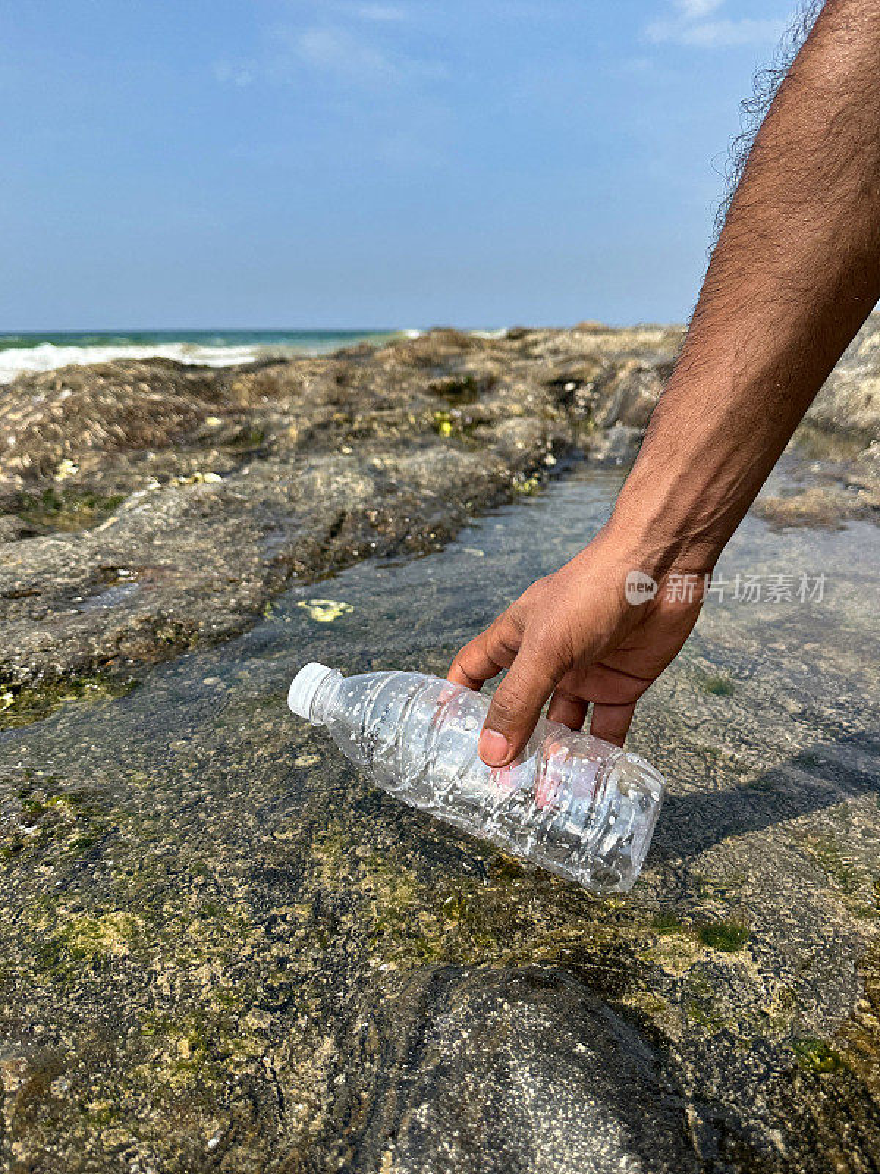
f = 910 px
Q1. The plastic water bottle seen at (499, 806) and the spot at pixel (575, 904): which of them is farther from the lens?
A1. The plastic water bottle seen at (499, 806).

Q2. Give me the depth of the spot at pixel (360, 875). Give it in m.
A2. 0.407 metres.

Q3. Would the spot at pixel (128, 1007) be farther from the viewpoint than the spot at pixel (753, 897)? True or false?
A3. False.

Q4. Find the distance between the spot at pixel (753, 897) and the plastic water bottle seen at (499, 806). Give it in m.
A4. 0.130 metres.

